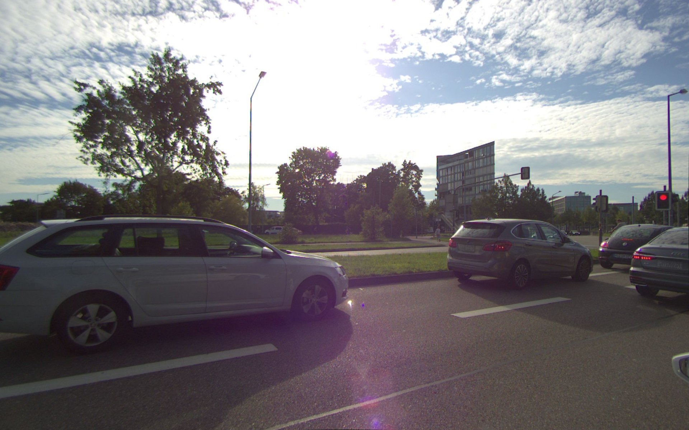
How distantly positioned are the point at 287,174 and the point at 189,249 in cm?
7601

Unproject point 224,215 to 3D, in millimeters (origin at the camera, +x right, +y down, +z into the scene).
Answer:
(-26993, -348, 77683)

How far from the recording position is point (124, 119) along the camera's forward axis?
18.4m

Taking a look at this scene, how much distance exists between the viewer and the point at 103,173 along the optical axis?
21134mm

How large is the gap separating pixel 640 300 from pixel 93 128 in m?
21.4

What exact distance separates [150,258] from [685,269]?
28.3 ft

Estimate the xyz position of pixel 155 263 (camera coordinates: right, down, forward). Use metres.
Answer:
(-2.26, 0.52, 4.16)

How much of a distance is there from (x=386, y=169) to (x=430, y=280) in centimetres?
7036

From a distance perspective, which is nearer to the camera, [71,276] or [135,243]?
[71,276]

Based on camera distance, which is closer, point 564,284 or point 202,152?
point 564,284

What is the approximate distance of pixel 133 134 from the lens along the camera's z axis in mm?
19459

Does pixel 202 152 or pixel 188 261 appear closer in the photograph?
pixel 188 261

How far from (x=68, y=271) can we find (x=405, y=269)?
7101 millimetres

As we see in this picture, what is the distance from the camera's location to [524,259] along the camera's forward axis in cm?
820

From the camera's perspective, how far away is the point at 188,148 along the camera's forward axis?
21092 mm

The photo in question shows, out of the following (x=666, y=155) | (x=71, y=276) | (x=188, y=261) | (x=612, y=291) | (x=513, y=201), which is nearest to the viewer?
(x=71, y=276)

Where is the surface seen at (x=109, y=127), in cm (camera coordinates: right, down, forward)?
(-1194, -439, 1777)

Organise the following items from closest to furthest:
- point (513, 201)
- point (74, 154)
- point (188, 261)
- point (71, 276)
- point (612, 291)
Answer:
1. point (71, 276)
2. point (188, 261)
3. point (612, 291)
4. point (74, 154)
5. point (513, 201)

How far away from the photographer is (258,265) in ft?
15.8

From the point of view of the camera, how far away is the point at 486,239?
7.97 metres

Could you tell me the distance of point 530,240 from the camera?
8.18 metres

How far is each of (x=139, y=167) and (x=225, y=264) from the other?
59.8ft

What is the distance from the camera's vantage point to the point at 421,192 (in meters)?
73.7
